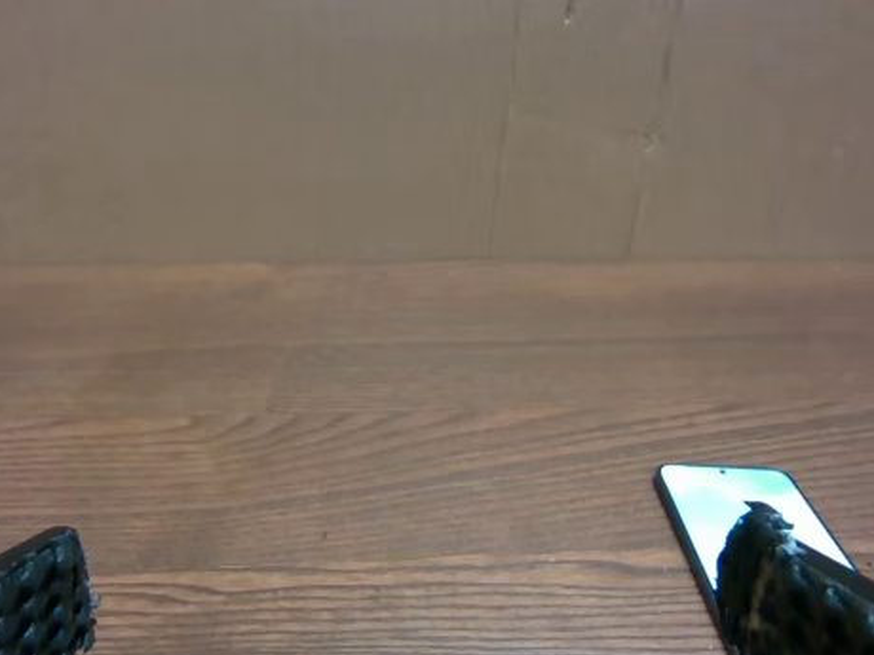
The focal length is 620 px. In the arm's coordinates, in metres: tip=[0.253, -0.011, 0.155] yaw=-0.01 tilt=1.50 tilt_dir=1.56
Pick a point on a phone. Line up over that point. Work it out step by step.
Phone: at (705, 492)
Spot straight below the gripper: below the image
Offset right in the image: about 0.178 m
Offset up in the image: about 0.181 m
Image right, in the arm's axes = (cos(yaw), sin(yaw)) = (cos(-0.01), sin(-0.01)) = (1.000, -0.010)
Image up, in the arm's axes = (-sin(yaw), cos(yaw)) = (0.010, 1.000)
Move = offset right * image right + offset up * image up = 0.178 * (1.000, -0.010) + 0.181 * (0.010, 1.000) = (0.180, 0.179) m
Target = tip + move = (0.253, -0.011) + (0.180, 0.179) = (0.433, 0.168) m
Distance to move = sqrt(0.180^2 + 0.179^2) = 0.254 m
Lined up already (within 0.02 m)? 0.254 >= 0.02, so no
